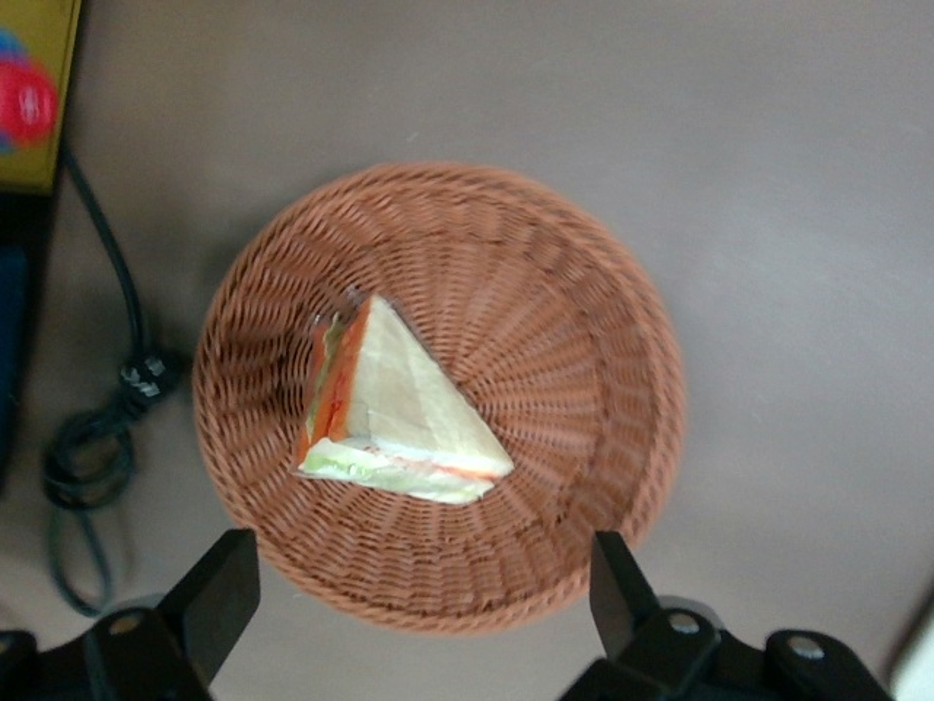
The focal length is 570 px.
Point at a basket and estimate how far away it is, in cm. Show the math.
Location: (569, 292)
Edge pixels: (272, 563), (605, 231)
Size in pixels = √((605 − 272)² + (563 − 231)²) = 470 px
Actual size ≈ 28.8 cm
Distance from the camera = focal length × actual size ÷ size in pixels = 570 × 28.8 ÷ 470 = 34.9 cm
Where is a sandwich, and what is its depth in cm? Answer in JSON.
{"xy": [396, 414], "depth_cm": 29.2}
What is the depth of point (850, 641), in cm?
41.1
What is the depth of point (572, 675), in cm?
43.1
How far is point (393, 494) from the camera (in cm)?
38.9
